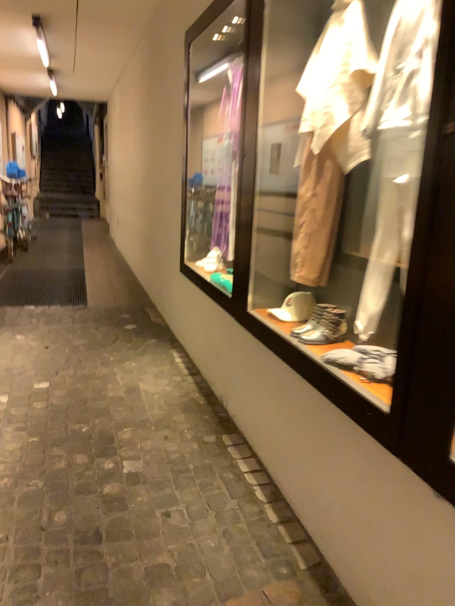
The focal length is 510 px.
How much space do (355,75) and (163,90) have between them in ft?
8.89

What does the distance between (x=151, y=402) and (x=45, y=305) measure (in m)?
2.20

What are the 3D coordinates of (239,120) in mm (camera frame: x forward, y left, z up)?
(2680, -68, 932)

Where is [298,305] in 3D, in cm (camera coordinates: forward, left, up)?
(223, -32, -4)

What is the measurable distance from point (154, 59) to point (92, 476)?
3.80 m

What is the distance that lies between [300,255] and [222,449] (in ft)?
3.20

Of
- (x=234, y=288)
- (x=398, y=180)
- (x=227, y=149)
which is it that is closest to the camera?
(x=398, y=180)

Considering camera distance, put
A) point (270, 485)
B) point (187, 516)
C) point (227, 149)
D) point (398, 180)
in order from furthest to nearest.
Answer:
point (227, 149)
point (270, 485)
point (187, 516)
point (398, 180)

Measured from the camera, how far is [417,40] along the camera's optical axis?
1482mm

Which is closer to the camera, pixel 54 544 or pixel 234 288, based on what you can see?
pixel 54 544

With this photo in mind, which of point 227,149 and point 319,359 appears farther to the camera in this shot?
point 227,149

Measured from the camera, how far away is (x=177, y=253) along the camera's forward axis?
3.95 metres

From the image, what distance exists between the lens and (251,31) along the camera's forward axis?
2.16 metres

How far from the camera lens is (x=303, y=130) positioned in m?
2.11

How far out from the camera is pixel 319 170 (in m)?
2.08

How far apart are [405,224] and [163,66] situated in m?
3.27

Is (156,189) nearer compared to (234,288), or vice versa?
(234,288)

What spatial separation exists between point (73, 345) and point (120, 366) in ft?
1.69

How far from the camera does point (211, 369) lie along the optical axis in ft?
9.91

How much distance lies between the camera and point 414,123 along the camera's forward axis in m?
1.50

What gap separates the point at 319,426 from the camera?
1744 mm

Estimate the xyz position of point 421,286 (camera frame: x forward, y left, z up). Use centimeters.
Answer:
(119, -46, 2)

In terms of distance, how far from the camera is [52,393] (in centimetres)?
283
